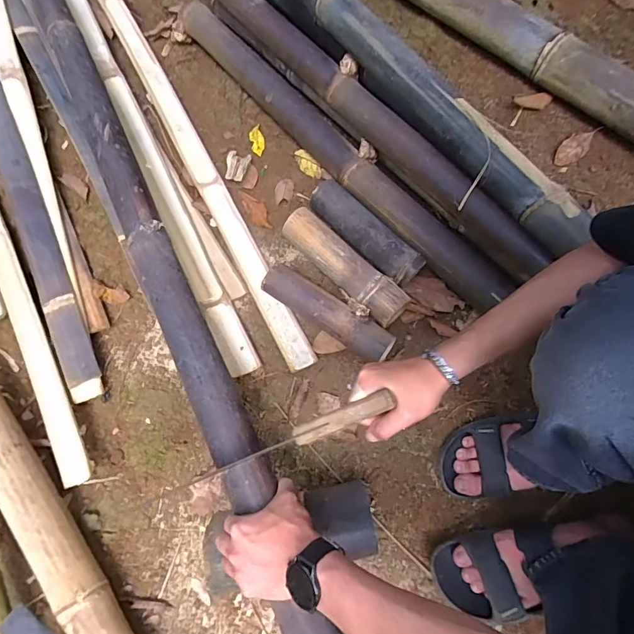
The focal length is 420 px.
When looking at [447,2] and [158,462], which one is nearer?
[158,462]

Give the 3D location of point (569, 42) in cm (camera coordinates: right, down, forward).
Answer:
(43.7, -47.6, 71.7)

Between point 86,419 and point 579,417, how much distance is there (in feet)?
2.28

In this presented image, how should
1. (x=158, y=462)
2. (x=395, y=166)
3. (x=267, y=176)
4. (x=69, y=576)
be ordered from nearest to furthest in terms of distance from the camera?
(x=69, y=576) < (x=158, y=462) < (x=395, y=166) < (x=267, y=176)

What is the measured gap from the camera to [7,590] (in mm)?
618

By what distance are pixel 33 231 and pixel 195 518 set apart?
550 millimetres

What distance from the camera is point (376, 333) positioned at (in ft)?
2.21

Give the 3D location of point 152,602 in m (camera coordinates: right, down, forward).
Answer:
(-0.235, 0.409, 0.620)

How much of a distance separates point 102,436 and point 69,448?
0.195 feet

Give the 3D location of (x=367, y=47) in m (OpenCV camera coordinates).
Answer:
(0.081, -0.431, 0.671)

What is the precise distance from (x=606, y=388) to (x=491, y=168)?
0.43 m

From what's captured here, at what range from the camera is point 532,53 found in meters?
0.75

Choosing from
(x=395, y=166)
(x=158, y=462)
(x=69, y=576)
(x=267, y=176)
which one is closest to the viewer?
(x=69, y=576)

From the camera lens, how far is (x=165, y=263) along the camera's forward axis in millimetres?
616

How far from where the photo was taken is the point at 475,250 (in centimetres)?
69.6

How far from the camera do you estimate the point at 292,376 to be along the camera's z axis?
0.71 m

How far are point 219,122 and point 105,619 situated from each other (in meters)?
0.87

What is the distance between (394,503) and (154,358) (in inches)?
17.65

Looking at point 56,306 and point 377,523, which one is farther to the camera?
point 56,306

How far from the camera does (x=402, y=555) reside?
615mm

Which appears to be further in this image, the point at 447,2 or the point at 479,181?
the point at 447,2

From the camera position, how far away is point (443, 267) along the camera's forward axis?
69.6 centimetres

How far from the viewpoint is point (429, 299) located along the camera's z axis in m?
0.73
